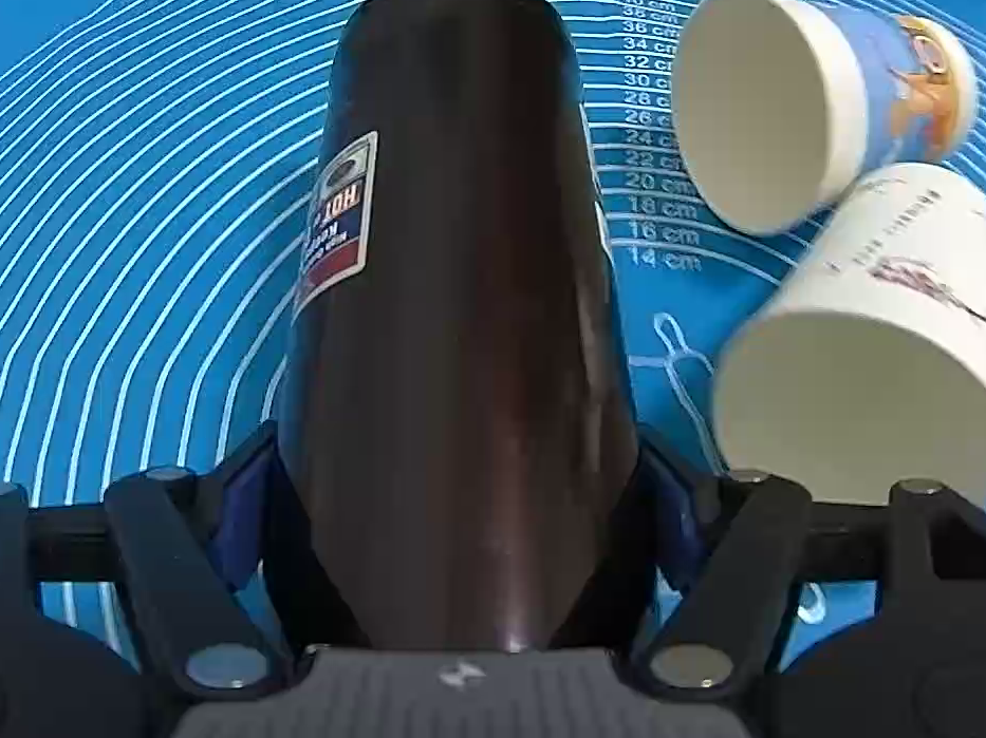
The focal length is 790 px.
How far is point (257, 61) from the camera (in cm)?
27.3
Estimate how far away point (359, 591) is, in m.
0.094
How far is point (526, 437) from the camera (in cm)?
10.7
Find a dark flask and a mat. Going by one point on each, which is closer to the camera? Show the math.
Dark flask: at (461, 300), depth ~ 12.1 cm
Mat: at (123, 152), depth ~ 24.5 cm
Comparison: 12.1 < 24.5
Closer: dark flask
